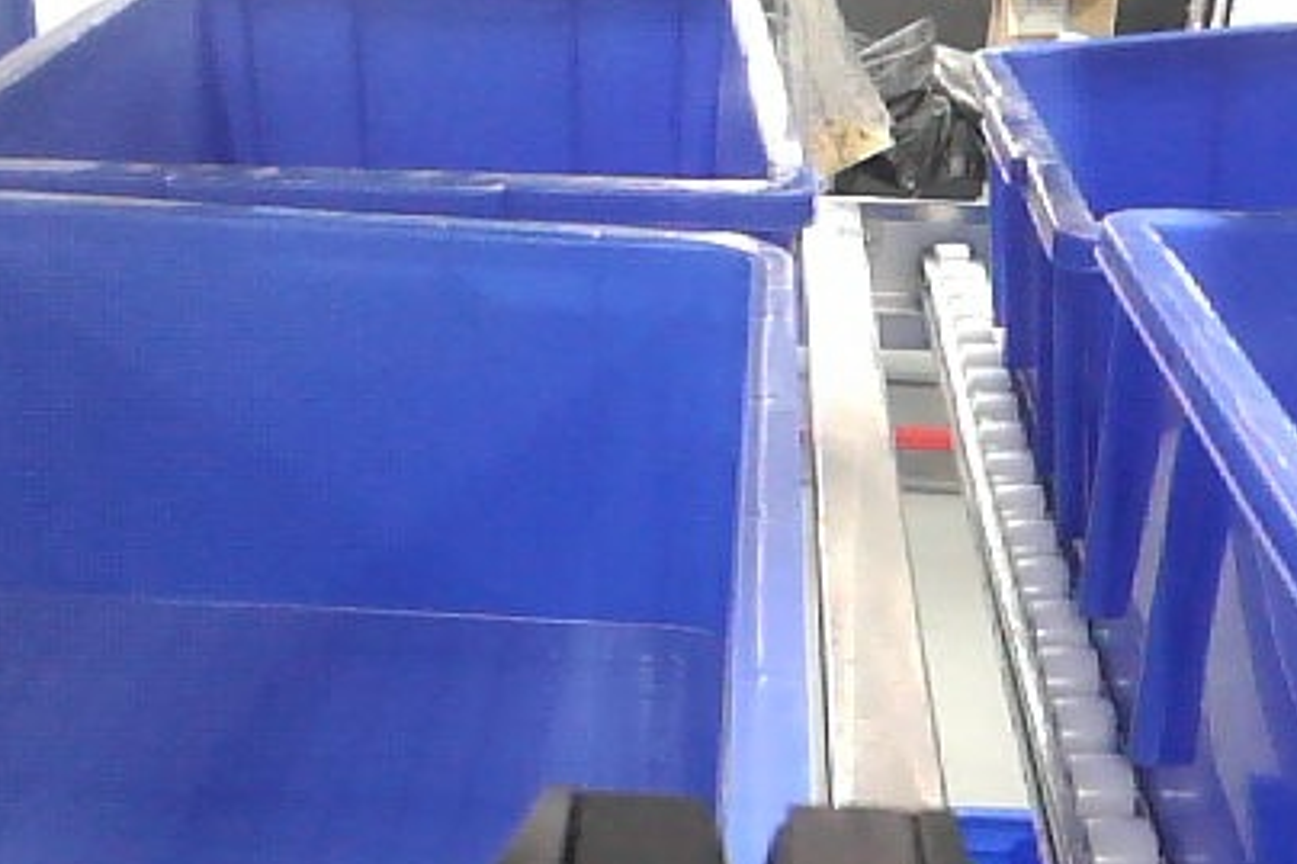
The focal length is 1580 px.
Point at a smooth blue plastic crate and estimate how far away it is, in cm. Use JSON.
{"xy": [361, 85], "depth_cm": 100.8}
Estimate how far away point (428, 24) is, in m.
1.00
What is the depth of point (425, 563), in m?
0.61
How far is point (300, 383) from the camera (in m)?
0.58
